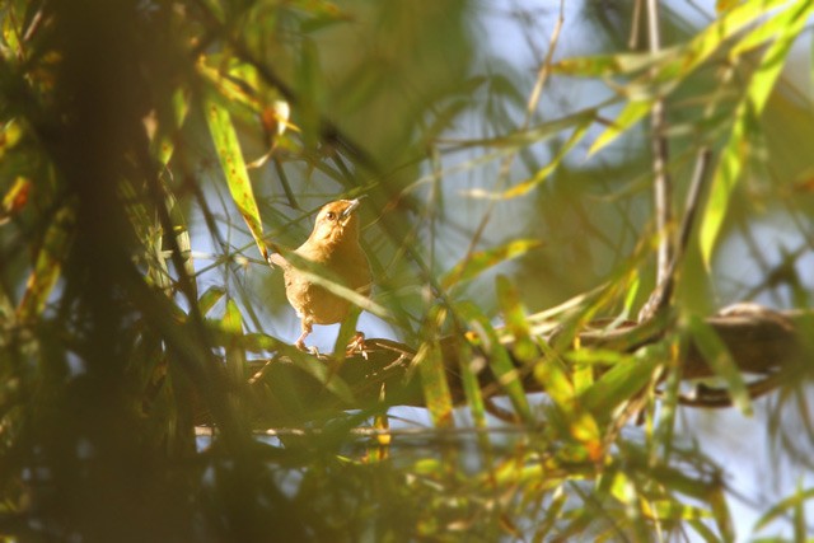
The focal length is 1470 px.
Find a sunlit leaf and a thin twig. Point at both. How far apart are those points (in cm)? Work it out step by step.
Sunlit leaf: pixel (234, 169), depth ~ 80.4 cm
Thin twig: pixel (683, 240), depth ~ 73.4 cm
Offset in the image plane ~ 23.5 cm
Depth offset = 80.4 - 73.4 = 7.0 cm
Total distance = sqrt(offset in the image plane**2 + depth offset**2) = sqrt(23.5**2 + 7.0**2) = 24.5 cm
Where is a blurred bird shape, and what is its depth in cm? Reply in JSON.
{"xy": [335, 260], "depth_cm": 102.6}
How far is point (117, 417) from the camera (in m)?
0.606
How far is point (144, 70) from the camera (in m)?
0.608
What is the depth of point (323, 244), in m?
1.040
